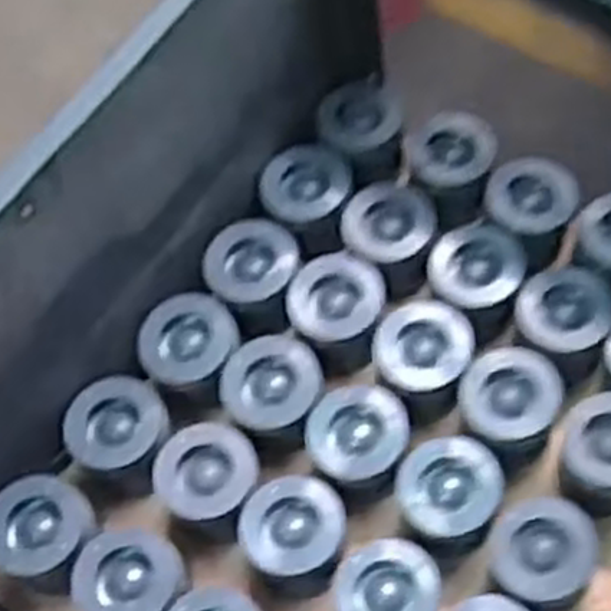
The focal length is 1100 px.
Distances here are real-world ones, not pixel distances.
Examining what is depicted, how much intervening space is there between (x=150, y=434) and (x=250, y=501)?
11.4cm

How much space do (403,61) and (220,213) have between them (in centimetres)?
54.7

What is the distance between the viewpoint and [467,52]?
1.473 meters

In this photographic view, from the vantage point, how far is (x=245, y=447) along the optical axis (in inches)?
37.06

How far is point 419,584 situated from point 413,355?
204 millimetres

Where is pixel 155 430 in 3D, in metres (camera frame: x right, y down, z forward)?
(-0.129, 0.109, 0.965)

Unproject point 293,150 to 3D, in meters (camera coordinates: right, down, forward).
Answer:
(-0.010, -0.148, 1.064)

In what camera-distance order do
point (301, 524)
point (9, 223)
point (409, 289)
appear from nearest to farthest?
point (9, 223) < point (301, 524) < point (409, 289)

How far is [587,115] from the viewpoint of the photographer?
1474 millimetres

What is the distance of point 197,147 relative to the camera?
94.3 centimetres

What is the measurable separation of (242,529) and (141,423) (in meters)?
0.134

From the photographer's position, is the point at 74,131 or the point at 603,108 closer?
the point at 74,131

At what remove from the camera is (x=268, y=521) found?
90.7cm

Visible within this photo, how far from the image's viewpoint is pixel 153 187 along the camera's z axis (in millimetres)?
912

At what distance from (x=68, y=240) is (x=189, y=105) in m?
0.151

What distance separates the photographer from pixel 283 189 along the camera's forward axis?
3.451ft

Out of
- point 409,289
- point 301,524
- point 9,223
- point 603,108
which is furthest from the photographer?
point 603,108

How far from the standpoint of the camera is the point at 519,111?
149.8cm

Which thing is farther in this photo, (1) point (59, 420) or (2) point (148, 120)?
(1) point (59, 420)

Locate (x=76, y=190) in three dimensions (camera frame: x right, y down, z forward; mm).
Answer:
(-169, -85, 837)

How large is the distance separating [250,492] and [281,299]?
0.578ft

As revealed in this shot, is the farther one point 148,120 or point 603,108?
point 603,108

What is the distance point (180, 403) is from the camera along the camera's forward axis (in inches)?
40.94
